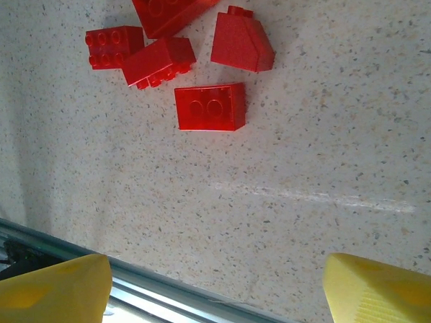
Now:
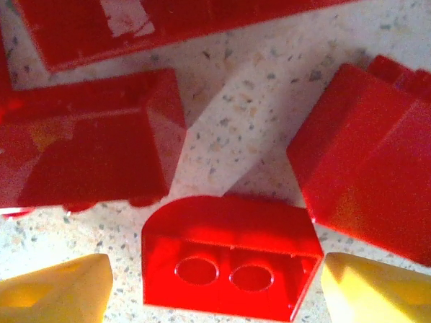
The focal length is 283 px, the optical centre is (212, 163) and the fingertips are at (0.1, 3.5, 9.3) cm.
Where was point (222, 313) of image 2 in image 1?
[207, 129]
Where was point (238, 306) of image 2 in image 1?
[213, 125]
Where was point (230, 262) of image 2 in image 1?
[205, 101]
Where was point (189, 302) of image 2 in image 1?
[196, 126]
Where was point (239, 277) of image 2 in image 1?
[210, 109]
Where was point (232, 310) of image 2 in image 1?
[211, 128]
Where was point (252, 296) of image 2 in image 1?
[217, 119]
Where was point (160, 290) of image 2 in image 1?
[185, 122]
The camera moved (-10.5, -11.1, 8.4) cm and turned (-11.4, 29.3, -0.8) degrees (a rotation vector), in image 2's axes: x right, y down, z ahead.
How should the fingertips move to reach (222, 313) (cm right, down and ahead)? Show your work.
Same point in image 1: (207, 129)
Lens distortion: small
With the camera's turn undone = (207, 129) rotated by (11.4, -29.3, 0.8) degrees = (42, 56)
Parallax in y = 56 - 313 = -257 px
Pixels from centre = 56 - 163 = -107 px
Depth = (focal length * move down - pixels from centre * move ahead) / parallax = (283 * (-11.1) - (-107) * 8.4) / (-257) = (-3141.3 - (-898.8)) / (-257) = -2242.5 / (-257) = 8.7 cm
Right of the camera = (x - centre x) * depth / focal length = (222 - 212) * 8.7 / 283 = 0.3 cm
Down from the camera = (y - centre y) * depth / focal length = (313 - 163) * 8.7 / 283 = 4.6 cm
From the fingertips = (right, down, depth) - fingertips = (0.3, 4.6, 8.7) - (0.1, 3.5, 9.3) = (0.2, 1.1, -0.6) cm
Between the fingers? yes
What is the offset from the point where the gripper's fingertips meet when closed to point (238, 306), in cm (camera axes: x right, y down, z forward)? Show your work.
Same point in image 1: (213, 125)
Lens distortion: small
With the camera's turn undone = (213, 125) rotated by (11.4, -29.3, 0.8) degrees = (51, 52)
Parallax in y = 52 - 306 = -254 px
Pixels from centre = 52 - 163 = -111 px
Depth = (focal length * move down - pixels from centre * move ahead) / parallax = (283 * (-11.1) - (-111) * 8.4) / (-254) = (-3141.3 - (-932.4)) / (-254) = -2208.9 / (-254) = 8.7 cm
Right of the camera = (x - centre x) * depth / focal length = (238 - 212) * 8.7 / 283 = 0.8 cm
Down from the camera = (y - centre y) * depth / focal length = (306 - 163) * 8.7 / 283 = 4.4 cm
From the fingertips = (right, down, depth) - fingertips = (0.8, 4.4, 8.7) - (0.1, 3.5, 9.3) = (0.7, 0.9, -0.6) cm
Between the fingers? yes
